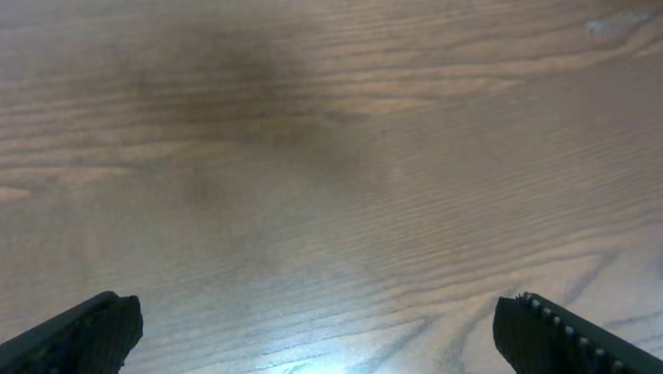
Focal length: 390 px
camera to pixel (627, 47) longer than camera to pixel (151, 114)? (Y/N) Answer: Y
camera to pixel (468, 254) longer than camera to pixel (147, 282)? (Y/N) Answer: Y
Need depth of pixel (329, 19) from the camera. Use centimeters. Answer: 36.2 cm
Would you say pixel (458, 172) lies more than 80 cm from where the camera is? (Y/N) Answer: N
